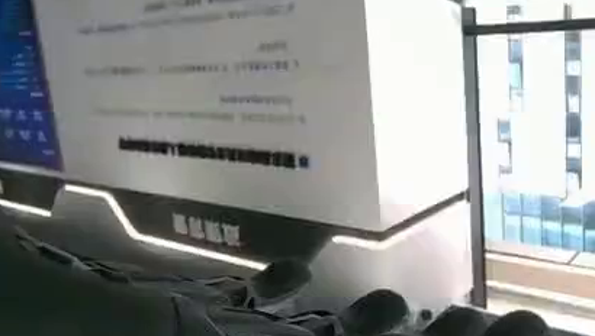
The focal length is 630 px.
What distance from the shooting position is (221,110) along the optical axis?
3.85 m

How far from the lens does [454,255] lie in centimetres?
378.0

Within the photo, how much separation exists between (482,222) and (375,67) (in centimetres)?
152.9

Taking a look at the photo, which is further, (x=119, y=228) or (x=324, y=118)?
(x=119, y=228)

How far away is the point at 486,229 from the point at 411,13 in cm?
157.5

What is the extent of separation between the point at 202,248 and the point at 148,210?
23.14 inches

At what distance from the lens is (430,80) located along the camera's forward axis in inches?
136.10

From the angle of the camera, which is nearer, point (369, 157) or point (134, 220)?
point (369, 157)

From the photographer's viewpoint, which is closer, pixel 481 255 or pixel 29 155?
pixel 481 255

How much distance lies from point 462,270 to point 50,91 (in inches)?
134.71

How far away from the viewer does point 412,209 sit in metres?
3.38

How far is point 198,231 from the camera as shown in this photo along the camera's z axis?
422.8 cm

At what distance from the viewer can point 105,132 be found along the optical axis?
15.591 ft

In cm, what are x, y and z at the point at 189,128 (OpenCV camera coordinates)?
(-66.7, -25.2, 408.7)

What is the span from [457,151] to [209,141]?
1.52 meters

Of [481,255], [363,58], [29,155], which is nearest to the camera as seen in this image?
[363,58]

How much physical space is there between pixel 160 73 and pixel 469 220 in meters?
2.21

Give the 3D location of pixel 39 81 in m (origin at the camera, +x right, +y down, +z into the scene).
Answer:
(-1.944, -0.661, 5.068)

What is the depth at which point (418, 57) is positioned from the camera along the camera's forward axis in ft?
11.05

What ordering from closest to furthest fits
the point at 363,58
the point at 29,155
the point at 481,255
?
the point at 363,58, the point at 481,255, the point at 29,155

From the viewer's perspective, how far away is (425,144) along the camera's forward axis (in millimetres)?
3448

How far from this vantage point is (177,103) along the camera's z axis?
4136 millimetres

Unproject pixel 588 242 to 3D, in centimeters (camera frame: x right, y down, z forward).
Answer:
(174.8, 45.2, 358.6)
